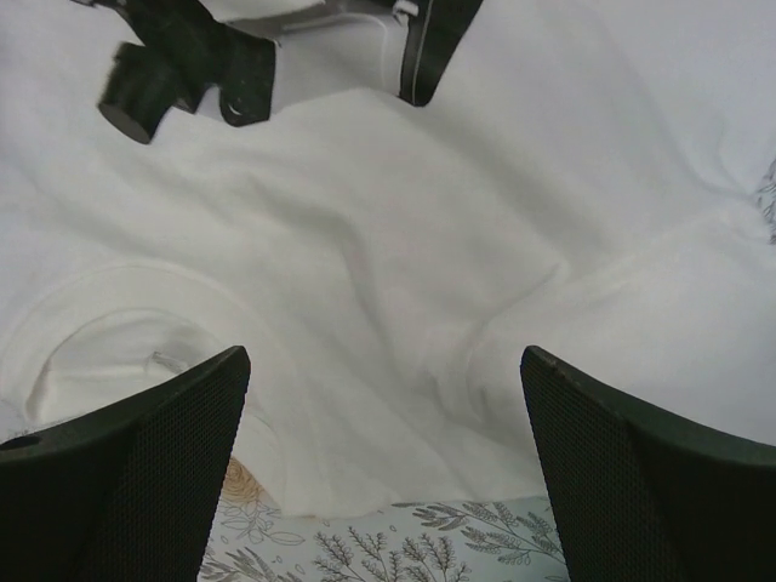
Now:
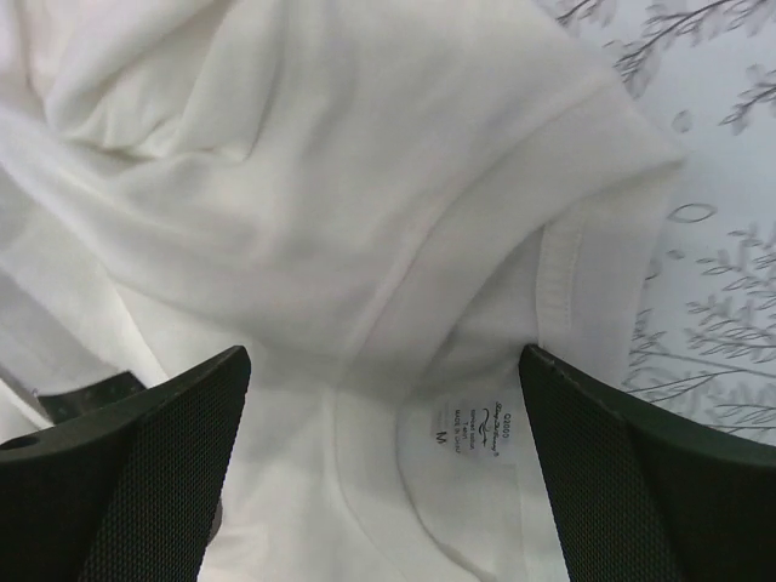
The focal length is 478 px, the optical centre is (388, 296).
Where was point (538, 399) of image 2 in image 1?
on the gripper
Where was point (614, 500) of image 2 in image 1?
on the gripper
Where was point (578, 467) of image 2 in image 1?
on the gripper
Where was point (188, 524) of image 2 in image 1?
on the gripper
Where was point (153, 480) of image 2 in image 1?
on the gripper
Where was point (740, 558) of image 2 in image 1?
on the gripper
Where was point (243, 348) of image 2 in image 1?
on the gripper
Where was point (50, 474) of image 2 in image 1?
on the gripper
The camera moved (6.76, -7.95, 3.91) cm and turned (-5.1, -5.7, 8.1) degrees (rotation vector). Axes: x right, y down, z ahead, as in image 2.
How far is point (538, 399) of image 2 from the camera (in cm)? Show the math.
Same point in image 1: it moves with the camera, so can't triangulate
Depth: about 13.2 cm
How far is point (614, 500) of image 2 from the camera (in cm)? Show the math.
Same point in image 1: it moves with the camera, so can't triangulate
Depth: about 8.8 cm
